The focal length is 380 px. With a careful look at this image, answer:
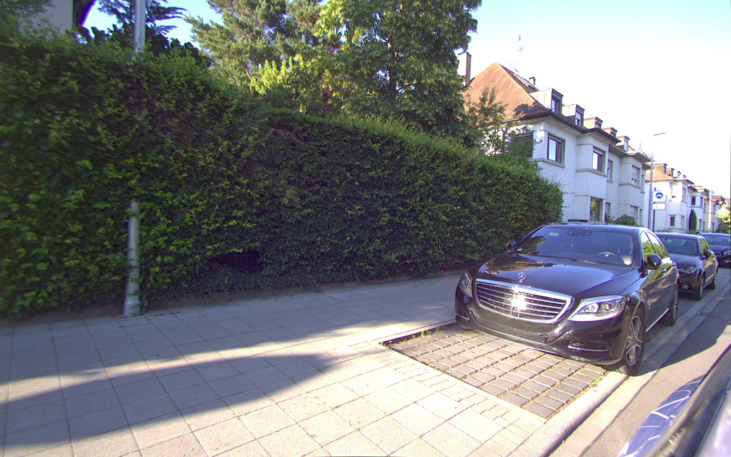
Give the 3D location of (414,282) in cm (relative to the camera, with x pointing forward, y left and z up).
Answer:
(781, -112, -116)

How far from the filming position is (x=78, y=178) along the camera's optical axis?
4.27 metres

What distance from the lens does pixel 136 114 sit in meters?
4.51

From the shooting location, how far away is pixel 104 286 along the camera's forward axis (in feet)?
14.8

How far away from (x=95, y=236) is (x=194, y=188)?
1243 millimetres

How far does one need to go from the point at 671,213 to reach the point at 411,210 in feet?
159

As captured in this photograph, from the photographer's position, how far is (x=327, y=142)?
6.38 metres

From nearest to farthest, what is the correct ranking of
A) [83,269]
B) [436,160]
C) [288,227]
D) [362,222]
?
1. [83,269]
2. [288,227]
3. [362,222]
4. [436,160]

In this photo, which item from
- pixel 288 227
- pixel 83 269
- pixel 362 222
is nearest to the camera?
pixel 83 269

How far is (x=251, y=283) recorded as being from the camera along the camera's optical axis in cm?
585

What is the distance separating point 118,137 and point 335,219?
3404 mm

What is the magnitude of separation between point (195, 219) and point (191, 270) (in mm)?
735

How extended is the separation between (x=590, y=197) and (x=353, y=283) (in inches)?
818

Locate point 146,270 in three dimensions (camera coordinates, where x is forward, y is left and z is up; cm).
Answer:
(482, 273, -56)

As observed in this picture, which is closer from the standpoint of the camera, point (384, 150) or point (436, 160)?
point (384, 150)

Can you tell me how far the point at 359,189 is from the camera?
6825 mm

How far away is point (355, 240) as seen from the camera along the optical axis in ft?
23.2

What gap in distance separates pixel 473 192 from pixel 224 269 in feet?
20.3

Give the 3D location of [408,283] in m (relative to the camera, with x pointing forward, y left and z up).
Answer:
(7.74, -0.98, -1.17)

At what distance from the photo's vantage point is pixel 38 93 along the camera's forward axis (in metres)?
3.90

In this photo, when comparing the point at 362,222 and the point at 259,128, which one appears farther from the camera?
the point at 362,222

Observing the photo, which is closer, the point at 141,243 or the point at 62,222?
the point at 62,222

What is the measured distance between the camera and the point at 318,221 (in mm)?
6477
